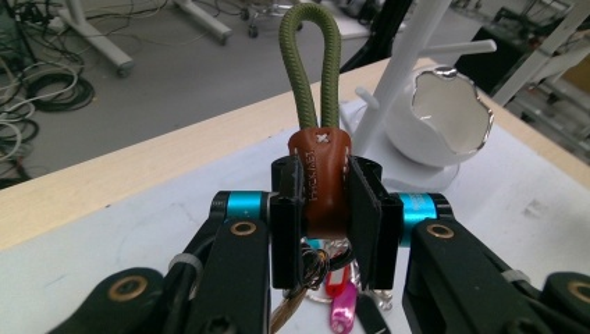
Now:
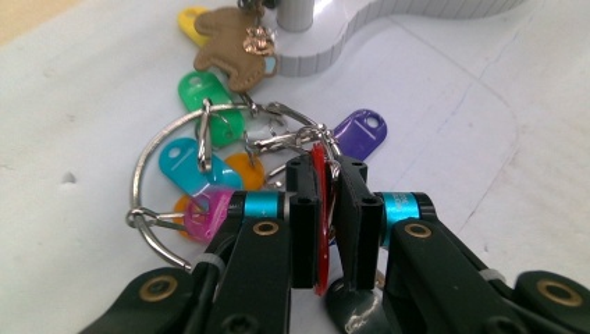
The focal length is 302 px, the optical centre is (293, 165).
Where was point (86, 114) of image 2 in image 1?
hidden
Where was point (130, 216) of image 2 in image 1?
hidden
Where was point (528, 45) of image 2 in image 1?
hidden
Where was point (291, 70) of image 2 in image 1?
hidden
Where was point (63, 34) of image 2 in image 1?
[227, 165]
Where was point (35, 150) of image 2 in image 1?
hidden
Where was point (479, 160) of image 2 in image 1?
hidden
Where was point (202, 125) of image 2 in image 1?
hidden
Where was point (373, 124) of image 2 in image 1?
hidden
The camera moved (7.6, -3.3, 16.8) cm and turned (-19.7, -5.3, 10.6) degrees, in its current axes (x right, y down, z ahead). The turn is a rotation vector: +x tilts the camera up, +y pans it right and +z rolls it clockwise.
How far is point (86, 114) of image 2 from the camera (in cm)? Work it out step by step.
Same point in image 1: hidden, so can't triangulate
Depth ≈ 15.2 cm
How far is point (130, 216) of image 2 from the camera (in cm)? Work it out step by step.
Same point in image 1: hidden, so can't triangulate
Depth ≈ 13.5 cm
